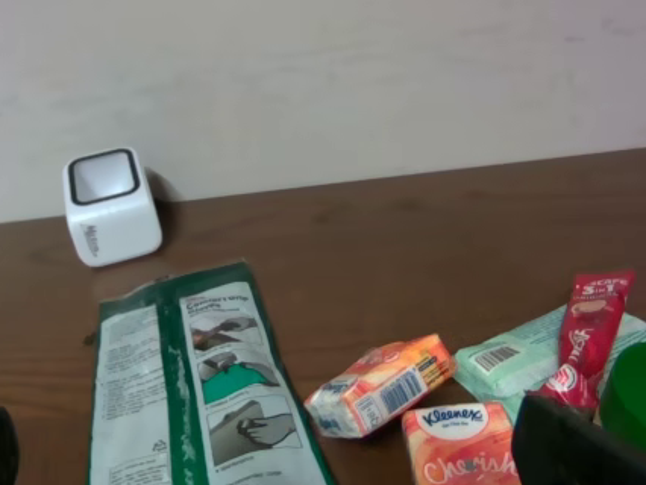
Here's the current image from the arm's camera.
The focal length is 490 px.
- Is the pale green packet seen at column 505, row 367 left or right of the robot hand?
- Right
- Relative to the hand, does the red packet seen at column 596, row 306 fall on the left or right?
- Right
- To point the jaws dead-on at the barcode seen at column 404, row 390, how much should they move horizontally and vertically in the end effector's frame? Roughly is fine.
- Right: 0.08m and down: 0.10m
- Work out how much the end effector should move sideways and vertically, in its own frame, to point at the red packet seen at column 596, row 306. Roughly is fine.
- Right: 0.21m and down: 0.07m
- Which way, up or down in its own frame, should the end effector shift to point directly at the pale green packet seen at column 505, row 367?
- Down
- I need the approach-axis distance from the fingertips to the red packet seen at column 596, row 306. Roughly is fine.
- ~0.19m
